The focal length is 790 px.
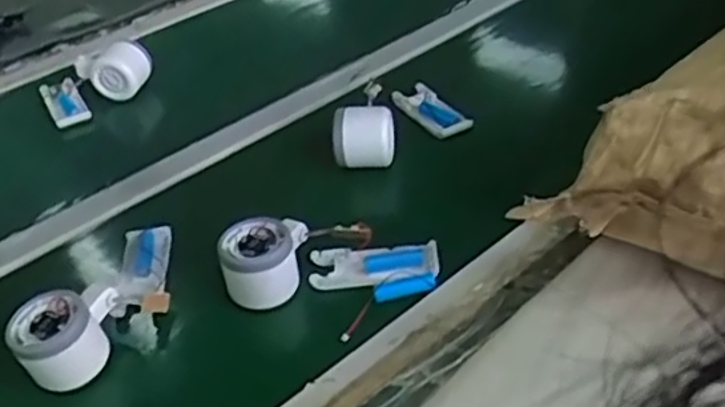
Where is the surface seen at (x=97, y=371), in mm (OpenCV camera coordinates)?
(-197, 125, 594)

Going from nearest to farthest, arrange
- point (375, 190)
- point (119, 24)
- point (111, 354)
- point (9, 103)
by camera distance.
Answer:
1. point (111, 354)
2. point (375, 190)
3. point (9, 103)
4. point (119, 24)

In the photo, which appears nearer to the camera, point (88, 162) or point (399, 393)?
point (399, 393)

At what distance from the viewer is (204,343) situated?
642mm

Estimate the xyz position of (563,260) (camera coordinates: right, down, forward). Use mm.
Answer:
(162, 46, 636)

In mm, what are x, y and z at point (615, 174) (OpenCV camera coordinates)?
(179, -20, 560)

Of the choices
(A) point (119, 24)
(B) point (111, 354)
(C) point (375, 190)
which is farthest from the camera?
(A) point (119, 24)

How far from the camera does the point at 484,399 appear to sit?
0.530m

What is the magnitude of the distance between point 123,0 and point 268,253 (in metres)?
1.216

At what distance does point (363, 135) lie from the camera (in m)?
0.734

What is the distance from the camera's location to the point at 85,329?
59.5cm

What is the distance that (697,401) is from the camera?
0.480m

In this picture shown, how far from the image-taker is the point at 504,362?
550 mm

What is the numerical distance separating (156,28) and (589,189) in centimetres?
76.5

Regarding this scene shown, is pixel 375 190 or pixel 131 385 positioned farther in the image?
pixel 375 190

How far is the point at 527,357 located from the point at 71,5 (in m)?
1.023

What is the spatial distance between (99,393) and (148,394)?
1.48 inches

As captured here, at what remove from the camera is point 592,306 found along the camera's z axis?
562 mm

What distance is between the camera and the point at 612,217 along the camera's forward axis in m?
0.579

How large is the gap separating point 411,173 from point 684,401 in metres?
0.353

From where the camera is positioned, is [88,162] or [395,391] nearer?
[395,391]

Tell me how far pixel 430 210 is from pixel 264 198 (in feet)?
0.579

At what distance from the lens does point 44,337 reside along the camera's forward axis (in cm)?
57.2
